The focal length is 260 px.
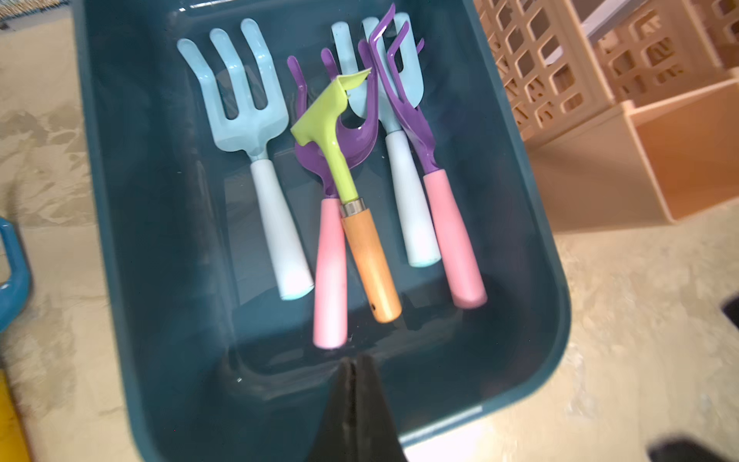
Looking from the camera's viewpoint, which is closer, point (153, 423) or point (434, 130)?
point (153, 423)

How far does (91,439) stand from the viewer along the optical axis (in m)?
0.183

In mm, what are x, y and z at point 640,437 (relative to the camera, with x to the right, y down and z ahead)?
(230, 163, 211)

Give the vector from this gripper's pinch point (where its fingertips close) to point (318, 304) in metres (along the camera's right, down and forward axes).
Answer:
(-0.029, 0.002, 0.085)

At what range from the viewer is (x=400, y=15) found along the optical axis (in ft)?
0.701

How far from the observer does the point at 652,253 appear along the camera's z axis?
0.233 meters

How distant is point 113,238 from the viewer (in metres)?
0.124

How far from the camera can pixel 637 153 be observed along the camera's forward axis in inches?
6.11

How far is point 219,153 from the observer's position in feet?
0.662

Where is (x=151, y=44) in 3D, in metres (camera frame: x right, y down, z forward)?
(-0.151, -0.123, 0.188)

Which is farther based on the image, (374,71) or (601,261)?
(601,261)

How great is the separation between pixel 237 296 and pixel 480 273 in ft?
0.624

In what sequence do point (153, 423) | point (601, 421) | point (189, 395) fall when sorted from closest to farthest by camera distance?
point (153, 423), point (189, 395), point (601, 421)

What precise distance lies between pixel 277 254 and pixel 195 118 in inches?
4.81

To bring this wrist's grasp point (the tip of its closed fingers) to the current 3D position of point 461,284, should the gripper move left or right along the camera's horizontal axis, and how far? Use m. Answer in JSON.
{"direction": "right", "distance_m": 0.079}

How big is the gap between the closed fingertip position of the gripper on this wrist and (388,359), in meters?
0.111

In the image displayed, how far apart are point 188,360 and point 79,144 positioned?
197 millimetres

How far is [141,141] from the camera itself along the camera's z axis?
15.9 centimetres

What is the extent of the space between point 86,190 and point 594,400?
0.442 meters

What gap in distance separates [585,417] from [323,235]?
0.253 meters

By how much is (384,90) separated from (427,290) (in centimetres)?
15.1

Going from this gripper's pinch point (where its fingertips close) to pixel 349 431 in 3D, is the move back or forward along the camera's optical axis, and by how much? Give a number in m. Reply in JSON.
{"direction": "back", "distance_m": 0.032}

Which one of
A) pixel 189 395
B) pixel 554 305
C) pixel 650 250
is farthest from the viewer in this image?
pixel 650 250

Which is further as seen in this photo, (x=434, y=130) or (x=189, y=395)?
(x=434, y=130)

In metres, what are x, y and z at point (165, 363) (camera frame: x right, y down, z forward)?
(-0.100, 0.067, 0.134)

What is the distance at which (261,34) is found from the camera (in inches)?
8.56

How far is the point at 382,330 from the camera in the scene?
0.653ft
